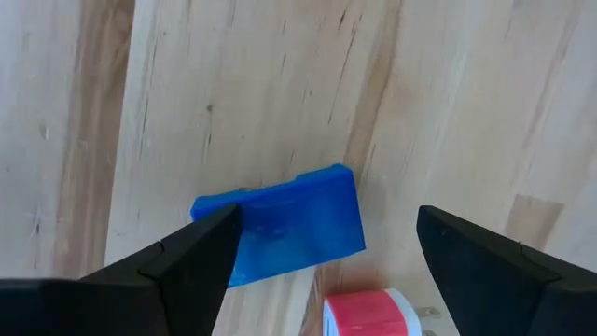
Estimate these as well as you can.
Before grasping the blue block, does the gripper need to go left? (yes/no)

Yes.

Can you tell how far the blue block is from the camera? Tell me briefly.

Looking through the camera, the blue block is about 4.2 inches away.

